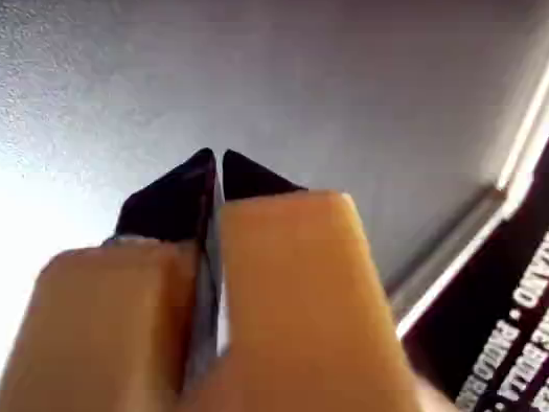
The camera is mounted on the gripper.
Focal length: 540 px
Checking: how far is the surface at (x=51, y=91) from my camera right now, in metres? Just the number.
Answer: 0.198
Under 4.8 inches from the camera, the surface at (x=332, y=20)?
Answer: No.
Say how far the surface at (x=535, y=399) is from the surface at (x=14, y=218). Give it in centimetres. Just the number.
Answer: 76.5
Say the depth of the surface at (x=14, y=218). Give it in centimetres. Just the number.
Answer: 21.5
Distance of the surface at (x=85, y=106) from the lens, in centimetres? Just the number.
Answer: 20.9
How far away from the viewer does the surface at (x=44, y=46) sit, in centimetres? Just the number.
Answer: 18.9
